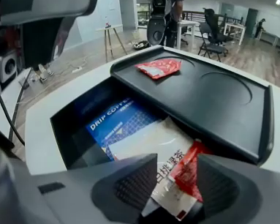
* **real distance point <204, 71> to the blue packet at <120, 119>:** 6 inches.
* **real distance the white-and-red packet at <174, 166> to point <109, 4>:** 253 inches.
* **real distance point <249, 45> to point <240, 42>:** 23 inches.
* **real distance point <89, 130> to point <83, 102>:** 2 inches.
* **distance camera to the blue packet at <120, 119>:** 7 inches.
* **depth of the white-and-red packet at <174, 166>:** 5 inches.
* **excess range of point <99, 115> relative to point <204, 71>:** 2 inches.
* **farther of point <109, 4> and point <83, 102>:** Point <109, 4>.
